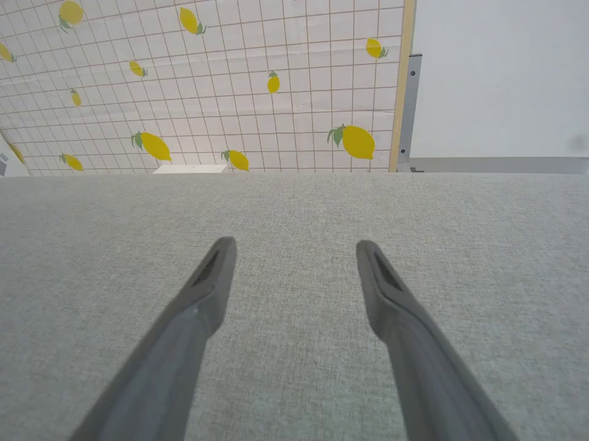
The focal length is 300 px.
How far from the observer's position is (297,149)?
31.98 inches

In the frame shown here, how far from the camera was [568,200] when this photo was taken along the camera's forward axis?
0.756ft

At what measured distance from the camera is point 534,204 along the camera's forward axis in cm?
22.8

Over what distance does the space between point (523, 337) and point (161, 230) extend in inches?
9.04

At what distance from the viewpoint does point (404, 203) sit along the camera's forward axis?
242mm

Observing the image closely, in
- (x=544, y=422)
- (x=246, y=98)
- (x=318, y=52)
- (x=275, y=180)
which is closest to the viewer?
(x=544, y=422)

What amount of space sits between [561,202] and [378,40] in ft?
1.805

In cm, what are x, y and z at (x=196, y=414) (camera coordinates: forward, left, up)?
(11.9, 3.9, -7.8)

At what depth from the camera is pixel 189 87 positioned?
76.4cm

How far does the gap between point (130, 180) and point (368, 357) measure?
0.313 metres

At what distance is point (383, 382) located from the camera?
0.408 ft

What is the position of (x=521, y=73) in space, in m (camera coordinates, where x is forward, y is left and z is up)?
(0.770, -0.582, 0.376)

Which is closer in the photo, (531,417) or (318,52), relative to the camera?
(531,417)

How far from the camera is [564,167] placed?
879 mm

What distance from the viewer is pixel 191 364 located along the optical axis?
0.070m

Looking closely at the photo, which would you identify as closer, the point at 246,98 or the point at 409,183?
the point at 409,183

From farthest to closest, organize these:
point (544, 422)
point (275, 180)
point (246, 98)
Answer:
1. point (246, 98)
2. point (275, 180)
3. point (544, 422)

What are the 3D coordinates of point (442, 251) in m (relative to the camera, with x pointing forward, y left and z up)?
(0.188, -0.091, -0.019)

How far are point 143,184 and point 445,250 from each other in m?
0.293

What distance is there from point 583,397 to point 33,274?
30.1cm

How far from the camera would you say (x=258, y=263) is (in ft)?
0.623

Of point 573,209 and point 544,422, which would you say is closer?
point 544,422

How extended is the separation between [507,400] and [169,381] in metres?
0.124
